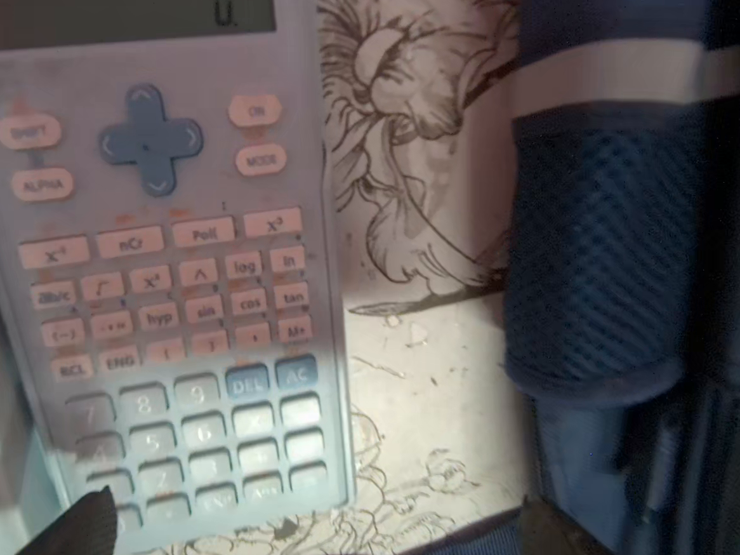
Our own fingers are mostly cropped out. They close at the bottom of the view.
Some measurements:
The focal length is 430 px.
Horizontal alignment with the pale blue calculator seen at (153, 274) requires moving which way, left or right? Answer: left
The pale blue calculator seen at (153, 274) relative to the end effector axis, up/down, as seen from the wrist camera in centimetres? No need to be exact. Answer: 4 centimeters up
Along the approach vector, what's the offset from the TCP to the pale blue calculator seen at (153, 274) in centimetres? No need to be exact. Answer: ~3 centimeters
